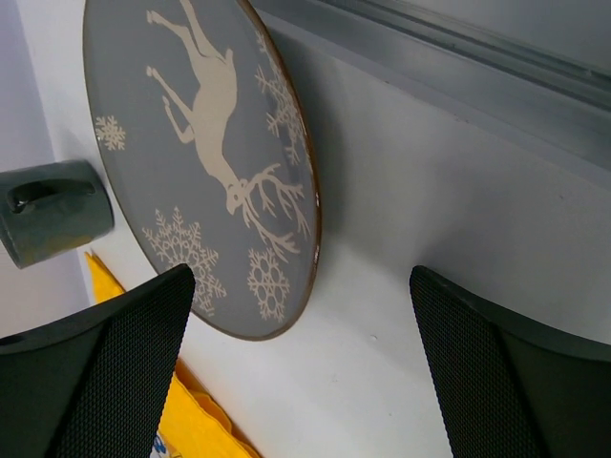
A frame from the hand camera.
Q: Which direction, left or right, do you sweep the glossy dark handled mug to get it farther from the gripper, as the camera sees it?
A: left
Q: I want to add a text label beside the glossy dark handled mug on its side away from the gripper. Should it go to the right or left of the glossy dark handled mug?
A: left
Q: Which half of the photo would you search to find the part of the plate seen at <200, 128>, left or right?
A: left
